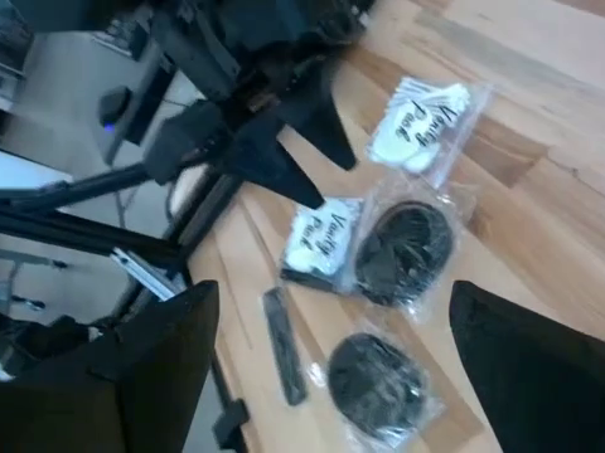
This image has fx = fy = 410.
> checking depth order, the point at (280, 249) or the point at (318, 321) nearer the camera? Reply in plain English.
The closer one is the point at (318, 321).
> checking depth order, the point at (431, 341) or the point at (184, 385) nearer the camera? Reply in plain English.
The closer one is the point at (184, 385).
> checking depth order, the point at (403, 84) or the point at (431, 334) nearer the camera? Reply in plain English.
The closer one is the point at (431, 334).
> Does the point at (444, 217) sit beyond the 20 inches mark from the camera?
Nope.
> Can you estimate how far the point at (184, 385) is from the point at (318, 321)? Reply in plain English.
Estimated: 13.1 inches.
